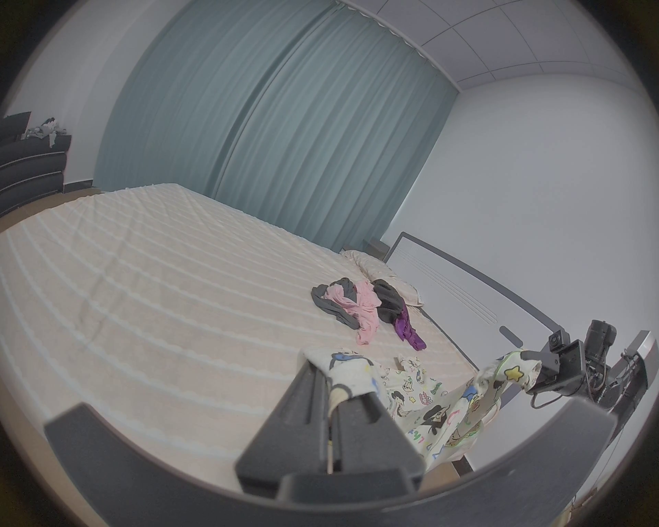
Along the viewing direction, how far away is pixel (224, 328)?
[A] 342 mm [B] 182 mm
[A]
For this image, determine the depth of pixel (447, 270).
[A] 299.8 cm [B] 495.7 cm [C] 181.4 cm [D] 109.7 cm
[D]
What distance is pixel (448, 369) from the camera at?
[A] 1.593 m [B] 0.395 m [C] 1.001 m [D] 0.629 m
[D]
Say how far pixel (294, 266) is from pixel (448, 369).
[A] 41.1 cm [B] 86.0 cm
[B]
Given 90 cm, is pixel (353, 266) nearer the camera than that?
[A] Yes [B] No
[B]
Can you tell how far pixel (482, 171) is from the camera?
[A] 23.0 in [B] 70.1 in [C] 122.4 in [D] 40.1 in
[D]
